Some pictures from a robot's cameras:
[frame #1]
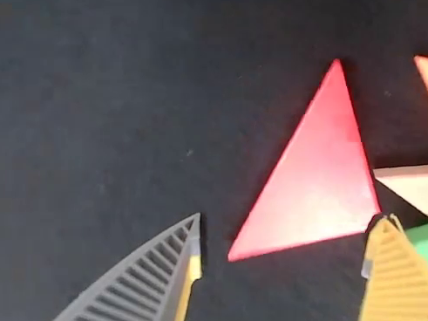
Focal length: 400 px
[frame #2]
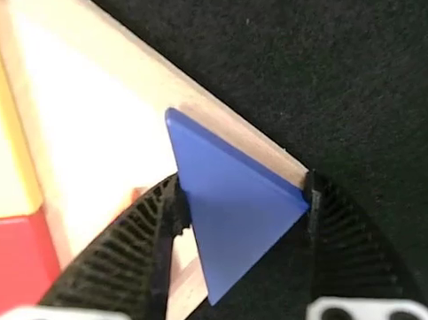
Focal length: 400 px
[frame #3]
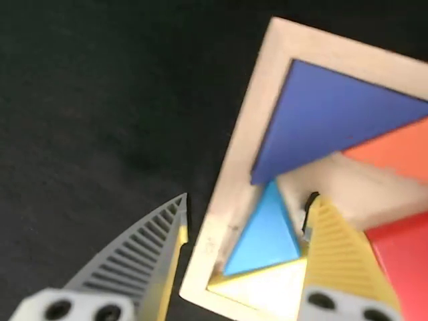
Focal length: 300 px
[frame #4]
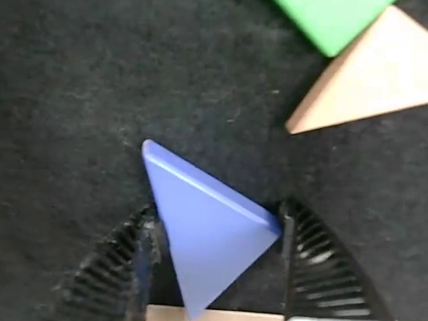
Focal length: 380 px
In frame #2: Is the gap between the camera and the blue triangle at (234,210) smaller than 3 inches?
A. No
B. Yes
A.
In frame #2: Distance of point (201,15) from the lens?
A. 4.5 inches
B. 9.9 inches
A.
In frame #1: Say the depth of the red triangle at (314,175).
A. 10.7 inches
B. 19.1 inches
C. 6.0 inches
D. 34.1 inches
C.
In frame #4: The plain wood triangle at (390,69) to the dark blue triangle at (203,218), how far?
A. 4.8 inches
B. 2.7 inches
B.
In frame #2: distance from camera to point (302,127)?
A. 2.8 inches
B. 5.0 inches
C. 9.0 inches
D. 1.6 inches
B.
